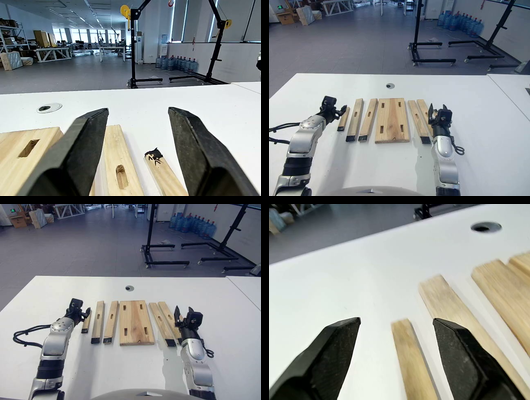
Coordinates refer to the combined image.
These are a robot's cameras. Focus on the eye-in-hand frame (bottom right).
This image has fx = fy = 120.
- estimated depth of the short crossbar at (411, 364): 0.124 m
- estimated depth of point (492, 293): 0.147 m
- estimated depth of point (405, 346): 0.135 m
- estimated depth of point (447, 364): 0.077 m
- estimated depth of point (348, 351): 0.080 m
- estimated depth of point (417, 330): 0.154 m
